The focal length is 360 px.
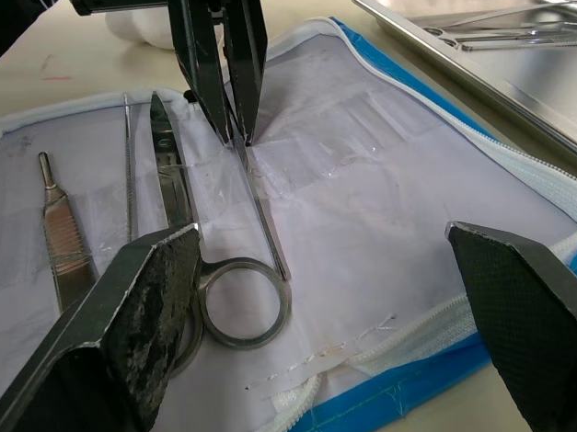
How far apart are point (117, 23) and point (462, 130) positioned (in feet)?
0.68

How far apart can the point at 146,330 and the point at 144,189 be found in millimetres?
73

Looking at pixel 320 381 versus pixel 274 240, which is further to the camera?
pixel 274 240

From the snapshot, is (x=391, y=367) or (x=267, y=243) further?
(x=267, y=243)

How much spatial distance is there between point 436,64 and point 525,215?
104mm

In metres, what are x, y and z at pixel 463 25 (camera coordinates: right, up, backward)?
(0.107, 0.117, -0.219)

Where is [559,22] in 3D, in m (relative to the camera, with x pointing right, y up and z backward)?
(0.170, 0.121, -0.224)

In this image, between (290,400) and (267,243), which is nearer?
(290,400)

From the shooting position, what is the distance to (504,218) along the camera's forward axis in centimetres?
10.5

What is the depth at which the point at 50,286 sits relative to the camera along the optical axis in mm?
101

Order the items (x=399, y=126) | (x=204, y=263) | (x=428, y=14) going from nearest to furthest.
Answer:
(x=204, y=263)
(x=399, y=126)
(x=428, y=14)

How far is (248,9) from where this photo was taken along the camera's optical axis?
140mm

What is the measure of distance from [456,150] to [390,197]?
33mm

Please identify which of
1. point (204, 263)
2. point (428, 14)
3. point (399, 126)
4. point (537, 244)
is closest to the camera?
point (537, 244)

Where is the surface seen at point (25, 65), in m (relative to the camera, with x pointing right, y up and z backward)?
(-0.158, 0.090, -0.214)

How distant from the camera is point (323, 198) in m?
0.12

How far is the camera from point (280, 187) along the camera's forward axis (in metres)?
0.12

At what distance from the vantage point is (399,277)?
0.10 m

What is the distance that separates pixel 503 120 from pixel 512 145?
0.02 m

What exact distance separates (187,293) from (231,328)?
0.02m

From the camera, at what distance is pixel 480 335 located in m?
0.08

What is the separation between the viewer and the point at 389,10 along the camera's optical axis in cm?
20.7

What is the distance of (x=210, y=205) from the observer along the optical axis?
4.80 inches
